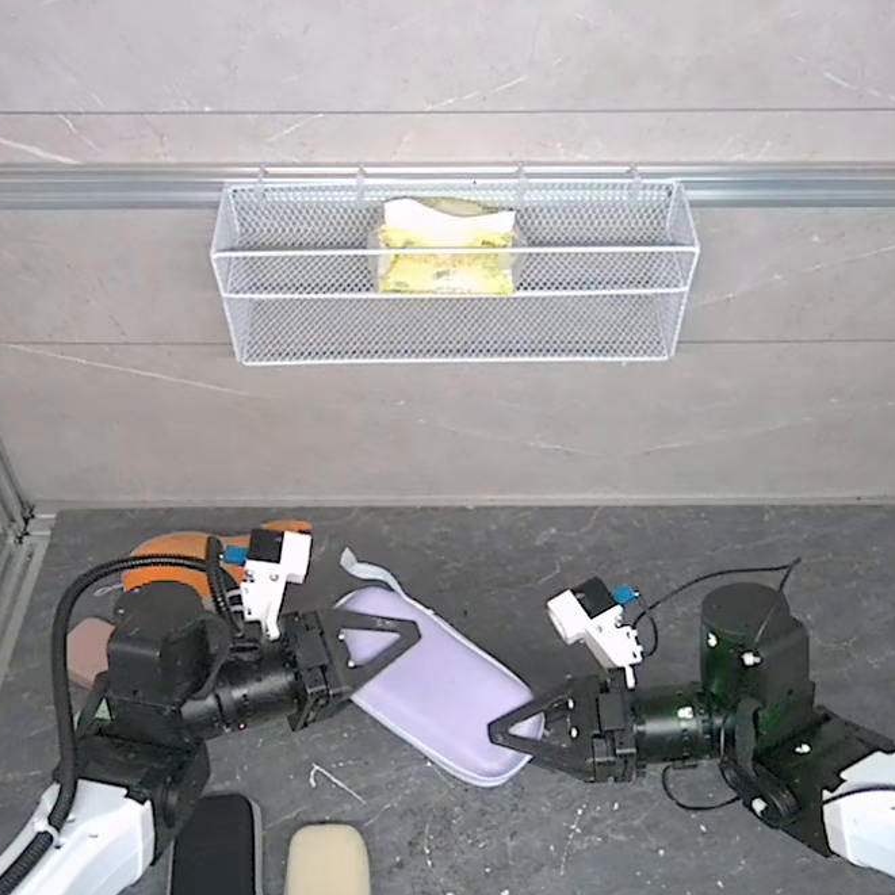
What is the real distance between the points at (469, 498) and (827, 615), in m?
0.450
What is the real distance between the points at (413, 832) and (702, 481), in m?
0.589
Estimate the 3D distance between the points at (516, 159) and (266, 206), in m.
0.241
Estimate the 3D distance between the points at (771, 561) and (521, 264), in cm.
50.8
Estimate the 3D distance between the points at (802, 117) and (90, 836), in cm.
84.8
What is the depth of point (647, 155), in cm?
92.5
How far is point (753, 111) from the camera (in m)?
0.895
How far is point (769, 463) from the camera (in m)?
1.216
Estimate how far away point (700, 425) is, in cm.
116.9
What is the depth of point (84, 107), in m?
0.889
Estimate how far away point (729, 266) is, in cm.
101.1
